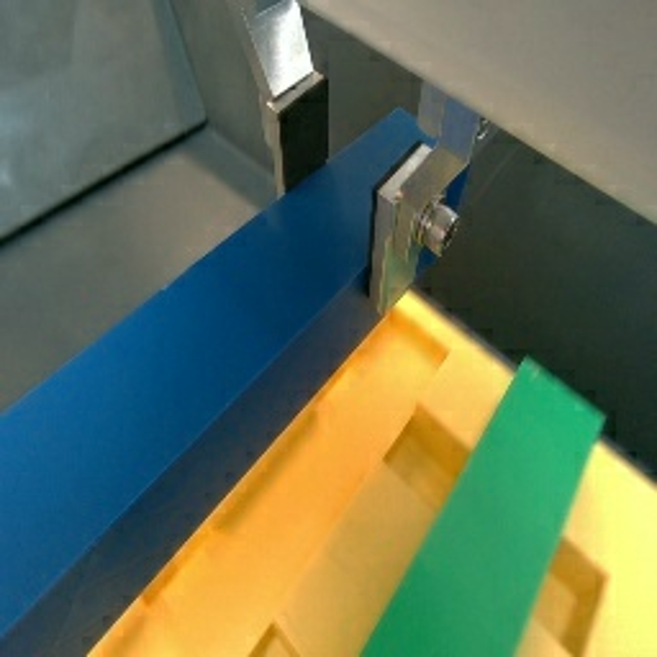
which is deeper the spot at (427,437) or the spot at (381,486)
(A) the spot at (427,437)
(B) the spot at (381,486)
(A) the spot at (427,437)
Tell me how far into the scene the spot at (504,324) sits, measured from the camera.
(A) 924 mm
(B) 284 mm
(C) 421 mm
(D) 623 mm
(B) 284 mm
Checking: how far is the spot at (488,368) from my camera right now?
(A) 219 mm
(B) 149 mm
(A) 219 mm
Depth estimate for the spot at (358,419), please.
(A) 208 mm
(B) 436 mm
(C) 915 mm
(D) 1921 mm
(A) 208 mm
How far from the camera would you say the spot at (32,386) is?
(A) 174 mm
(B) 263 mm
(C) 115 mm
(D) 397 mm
(B) 263 mm
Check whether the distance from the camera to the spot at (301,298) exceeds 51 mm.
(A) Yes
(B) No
(A) Yes
